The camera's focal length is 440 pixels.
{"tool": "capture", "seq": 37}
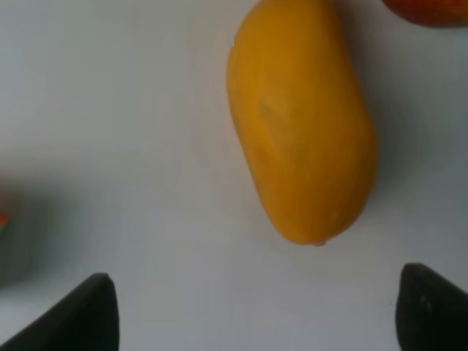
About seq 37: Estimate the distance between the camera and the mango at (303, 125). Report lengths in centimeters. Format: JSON {"estimate_cm": 16.7}
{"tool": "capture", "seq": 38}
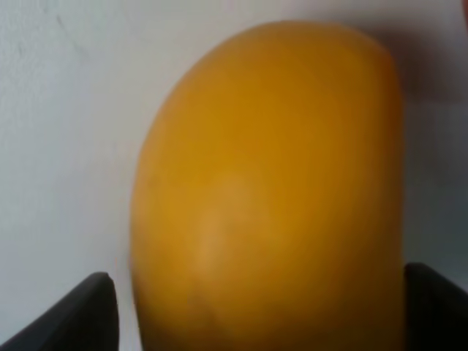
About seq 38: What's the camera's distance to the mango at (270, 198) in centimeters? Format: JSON {"estimate_cm": 7.9}
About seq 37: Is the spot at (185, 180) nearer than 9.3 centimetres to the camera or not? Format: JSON {"estimate": false}
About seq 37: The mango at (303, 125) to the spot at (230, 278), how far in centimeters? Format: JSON {"estimate_cm": 10.4}
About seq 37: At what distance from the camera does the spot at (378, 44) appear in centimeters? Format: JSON {"estimate_cm": 21.6}
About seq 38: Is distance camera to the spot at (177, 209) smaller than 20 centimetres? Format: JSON {"estimate": true}
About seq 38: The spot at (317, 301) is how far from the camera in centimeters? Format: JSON {"estimate_cm": 8.1}
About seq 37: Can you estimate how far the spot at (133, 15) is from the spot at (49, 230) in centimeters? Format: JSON {"estimate_cm": 11.0}
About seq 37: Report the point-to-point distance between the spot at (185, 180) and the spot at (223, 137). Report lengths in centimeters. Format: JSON {"estimate_cm": 2.9}
